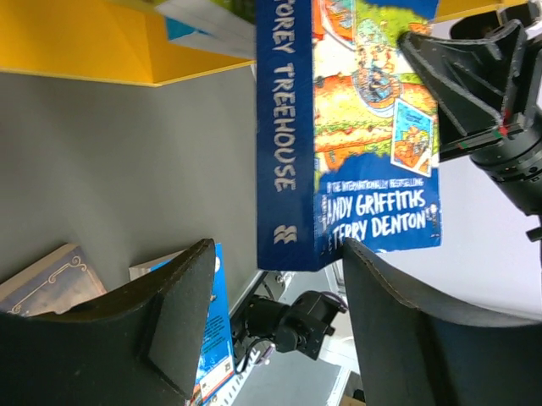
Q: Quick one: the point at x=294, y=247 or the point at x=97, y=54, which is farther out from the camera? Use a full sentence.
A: Of the point at x=97, y=54 and the point at x=294, y=247, the one with the larger depth is the point at x=97, y=54.
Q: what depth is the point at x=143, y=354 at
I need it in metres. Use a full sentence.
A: Measured from the camera, the point at x=143, y=354 is 0.074 m away.
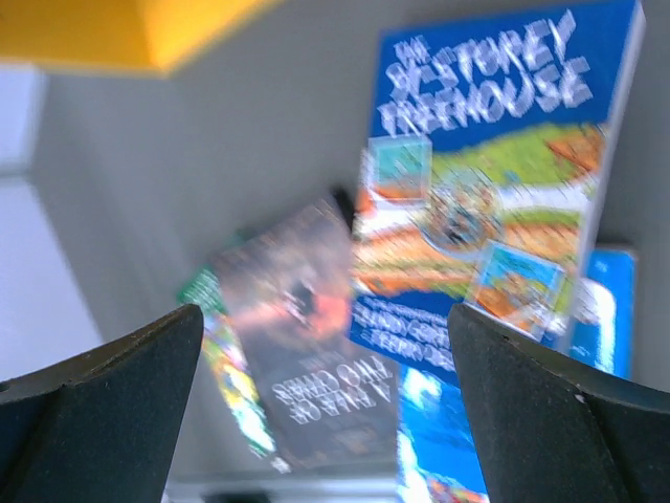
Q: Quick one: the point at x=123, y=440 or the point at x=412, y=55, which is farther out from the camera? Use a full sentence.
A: Of the point at x=412, y=55 and the point at x=123, y=440, the one with the larger depth is the point at x=412, y=55.
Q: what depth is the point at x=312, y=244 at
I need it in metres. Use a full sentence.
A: Measured from the camera, the point at x=312, y=244 is 0.326 m away.
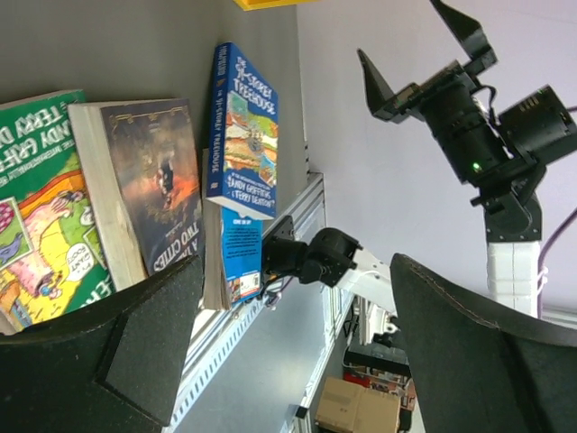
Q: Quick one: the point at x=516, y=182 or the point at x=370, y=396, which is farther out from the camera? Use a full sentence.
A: Of the point at x=370, y=396 and the point at x=516, y=182, the one with the larger depth is the point at x=370, y=396.
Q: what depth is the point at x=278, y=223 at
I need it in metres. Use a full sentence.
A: Measured from the camera, the point at x=278, y=223 is 0.654 m away.
